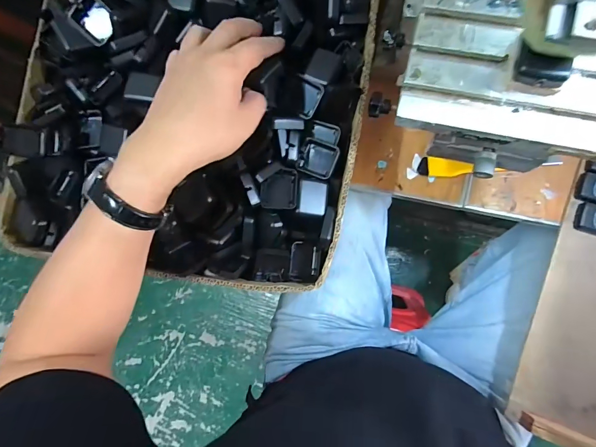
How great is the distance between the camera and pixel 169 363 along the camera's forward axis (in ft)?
3.972

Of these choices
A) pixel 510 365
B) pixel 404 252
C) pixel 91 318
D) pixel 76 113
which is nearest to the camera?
pixel 91 318

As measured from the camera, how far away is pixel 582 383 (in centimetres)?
42.8

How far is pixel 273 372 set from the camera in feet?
1.802

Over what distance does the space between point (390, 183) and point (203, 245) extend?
27.8cm

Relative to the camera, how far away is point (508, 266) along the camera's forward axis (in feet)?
1.865

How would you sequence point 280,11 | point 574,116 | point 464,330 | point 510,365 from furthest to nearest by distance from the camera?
point 464,330
point 510,365
point 280,11
point 574,116

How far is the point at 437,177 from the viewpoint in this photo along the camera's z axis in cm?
48.6

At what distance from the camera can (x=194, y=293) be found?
122.6 cm

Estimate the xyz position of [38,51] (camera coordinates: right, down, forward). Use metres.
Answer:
(-0.323, -0.215, 0.442)

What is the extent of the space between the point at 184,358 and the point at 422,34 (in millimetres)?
1221

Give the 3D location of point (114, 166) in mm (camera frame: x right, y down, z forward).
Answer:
(-156, -48, 298)

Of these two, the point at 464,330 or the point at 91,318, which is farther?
the point at 464,330

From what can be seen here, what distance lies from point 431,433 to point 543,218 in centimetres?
34.7

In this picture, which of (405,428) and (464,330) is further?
(464,330)

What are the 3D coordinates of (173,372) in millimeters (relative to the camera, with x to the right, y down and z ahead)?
(-429, 515, 1203)

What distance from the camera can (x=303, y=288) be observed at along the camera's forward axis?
369 mm

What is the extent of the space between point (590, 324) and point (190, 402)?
3.806ft

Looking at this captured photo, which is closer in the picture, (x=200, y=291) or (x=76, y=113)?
(x=76, y=113)

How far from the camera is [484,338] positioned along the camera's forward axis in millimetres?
531

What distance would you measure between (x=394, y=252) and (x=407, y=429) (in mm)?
885

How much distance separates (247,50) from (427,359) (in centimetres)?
47.6

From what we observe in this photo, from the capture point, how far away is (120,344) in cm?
123.4
